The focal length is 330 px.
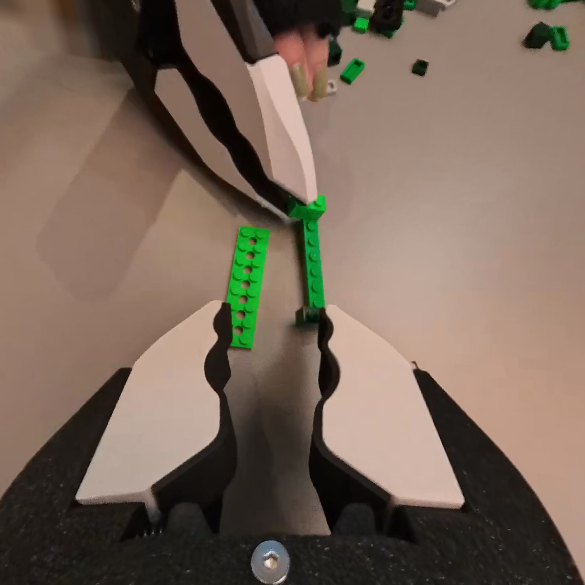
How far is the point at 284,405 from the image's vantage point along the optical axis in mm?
152

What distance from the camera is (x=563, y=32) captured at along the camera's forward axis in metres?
0.241

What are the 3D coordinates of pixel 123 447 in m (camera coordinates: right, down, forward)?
(-0.036, 0.033, 0.065)

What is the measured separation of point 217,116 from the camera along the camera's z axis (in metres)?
0.166

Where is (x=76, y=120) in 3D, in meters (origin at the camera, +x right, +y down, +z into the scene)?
(-0.126, -0.097, 0.199)

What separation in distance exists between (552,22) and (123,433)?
0.337 meters

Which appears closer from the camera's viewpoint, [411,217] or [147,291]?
[147,291]

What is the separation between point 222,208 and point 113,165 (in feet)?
0.220

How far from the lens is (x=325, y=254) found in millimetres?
181

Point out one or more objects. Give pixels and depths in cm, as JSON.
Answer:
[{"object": "shiny metal screw", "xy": [270, 568], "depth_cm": 4.7}, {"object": "green studded plate", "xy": [247, 286], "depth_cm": 17.1}, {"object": "desk", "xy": [478, 237], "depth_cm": 19.0}, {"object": "narrow green strip", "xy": [314, 267], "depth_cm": 17.1}]

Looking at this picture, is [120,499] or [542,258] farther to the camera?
[542,258]

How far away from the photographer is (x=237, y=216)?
185 mm

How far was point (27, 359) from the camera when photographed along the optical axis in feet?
0.494

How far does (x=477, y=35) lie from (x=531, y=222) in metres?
0.133

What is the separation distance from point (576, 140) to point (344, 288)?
0.167 metres

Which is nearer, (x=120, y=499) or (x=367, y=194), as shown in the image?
(x=120, y=499)

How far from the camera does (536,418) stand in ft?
0.518

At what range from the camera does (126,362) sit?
154mm
